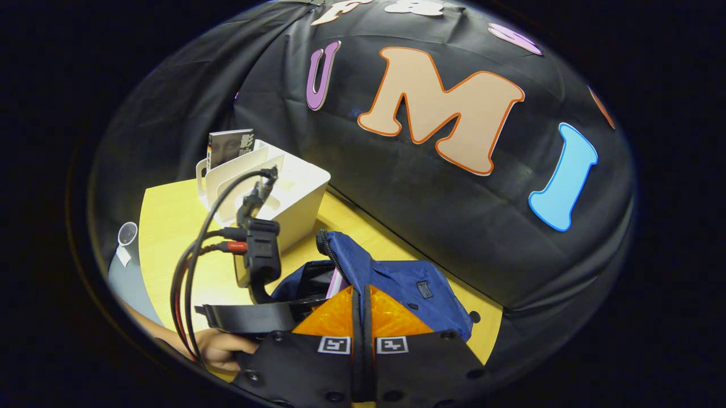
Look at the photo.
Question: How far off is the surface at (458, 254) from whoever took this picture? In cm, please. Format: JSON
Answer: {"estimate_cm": 48.2}

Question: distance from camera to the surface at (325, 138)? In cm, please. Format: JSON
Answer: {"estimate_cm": 57.5}

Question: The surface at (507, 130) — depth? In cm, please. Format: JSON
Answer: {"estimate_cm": 26.3}

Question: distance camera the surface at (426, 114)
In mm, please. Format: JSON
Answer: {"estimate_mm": 350}

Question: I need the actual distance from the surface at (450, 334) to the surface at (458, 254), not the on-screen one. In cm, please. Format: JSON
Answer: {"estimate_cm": 49.1}

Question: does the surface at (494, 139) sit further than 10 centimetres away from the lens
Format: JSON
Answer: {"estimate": true}

